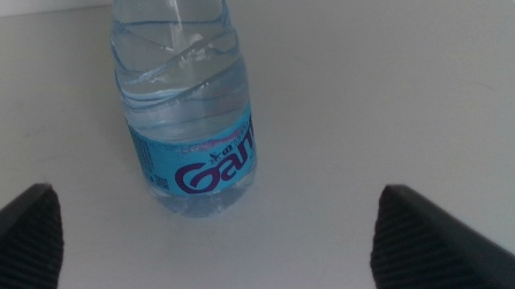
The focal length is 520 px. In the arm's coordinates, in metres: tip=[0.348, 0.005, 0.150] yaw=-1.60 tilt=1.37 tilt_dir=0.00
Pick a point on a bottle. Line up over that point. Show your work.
Bottle: pixel (182, 70)
Going straight down, the gripper lands: below the picture
Error right in the picture: about -0.015 m
Error up in the picture: about 0.124 m
Picture right, in the arm's axes = (cos(yaw), sin(yaw)) = (cos(-1.60), sin(-1.60)) = (-0.029, -1.000)
Picture up, in the arm's axes = (-sin(yaw), cos(yaw)) = (1.000, -0.029)
Move = error right * picture right + error up * picture up = -0.015 * (-0.029, -1.000) + 0.124 * (1.000, -0.029) = (0.124, 0.011) m
New position = tip + move = (0.348, 0.005) + (0.124, 0.011) = (0.472, 0.016) m
Length of the move = sqrt(0.124^2 + 0.011^2) = 0.124 m
Lined up to begin with (within 0.02 m)? 0.124 >= 0.02, so no
